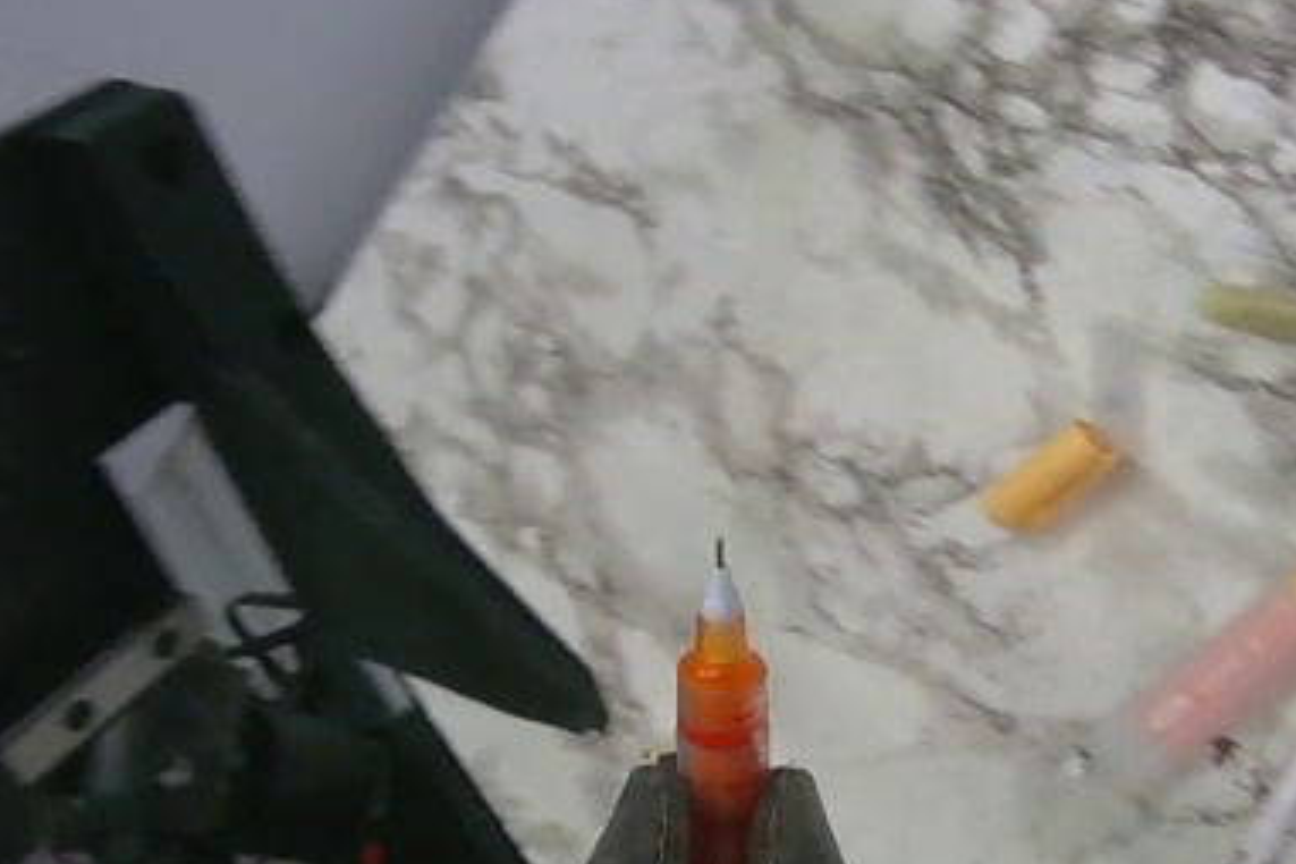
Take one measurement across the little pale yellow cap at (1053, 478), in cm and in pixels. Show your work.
Actual size ~ 4.2 cm
Opposite edges: (998, 522), (1107, 436)
Apparent size = sqrt((1107 - 998)**2 + (522 - 436)**2) = 139 px
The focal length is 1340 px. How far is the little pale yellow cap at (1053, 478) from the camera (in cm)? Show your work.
Distance from the camera = focal length * actual size / apparent size = 1340 * 4.2 / 139 = 40.5 cm
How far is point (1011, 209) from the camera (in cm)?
46.1
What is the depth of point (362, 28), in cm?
68.1
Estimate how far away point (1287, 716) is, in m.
0.370
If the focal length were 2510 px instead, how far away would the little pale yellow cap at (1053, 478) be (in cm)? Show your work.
Distance from the camera = focal length * actual size / apparent size = 2510 * 4.2 / 139 = 75.8 cm
